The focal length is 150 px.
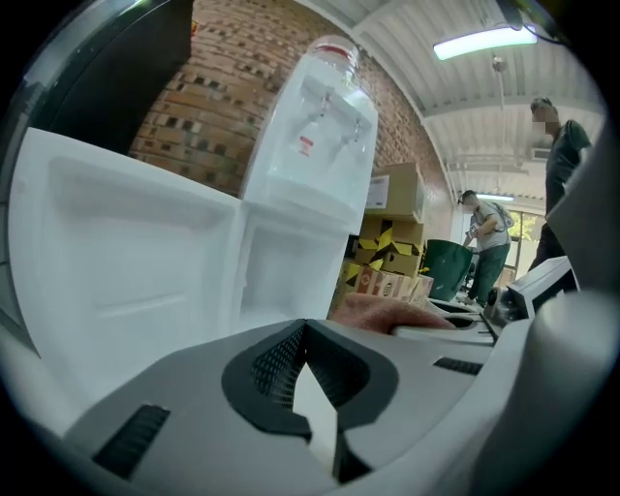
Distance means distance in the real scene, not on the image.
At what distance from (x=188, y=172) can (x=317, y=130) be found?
0.47m

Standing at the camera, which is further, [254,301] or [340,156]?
[254,301]

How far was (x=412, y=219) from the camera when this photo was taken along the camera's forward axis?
1.648 feet

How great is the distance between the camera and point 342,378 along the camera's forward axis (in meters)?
0.07

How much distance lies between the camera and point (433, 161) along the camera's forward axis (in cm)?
202.4

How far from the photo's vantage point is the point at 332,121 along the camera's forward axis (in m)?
0.30

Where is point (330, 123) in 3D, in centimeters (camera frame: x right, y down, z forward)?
(4.9, -31.3, 30.3)

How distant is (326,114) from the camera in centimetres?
29.0

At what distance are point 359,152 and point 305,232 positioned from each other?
10.65 inches

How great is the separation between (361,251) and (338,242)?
33.5 cm

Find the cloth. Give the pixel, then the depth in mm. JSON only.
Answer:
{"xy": [383, 313], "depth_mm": 132}

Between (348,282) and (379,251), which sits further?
(379,251)

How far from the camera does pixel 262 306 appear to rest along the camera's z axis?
1.524ft

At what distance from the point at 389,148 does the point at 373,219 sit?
3.308ft

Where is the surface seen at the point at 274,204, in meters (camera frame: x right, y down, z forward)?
(-0.062, -0.072, 0.239)

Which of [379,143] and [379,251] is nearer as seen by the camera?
[379,251]

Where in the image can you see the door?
(116,271)

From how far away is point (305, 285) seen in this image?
1.559 ft

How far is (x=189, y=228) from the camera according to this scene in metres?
0.18
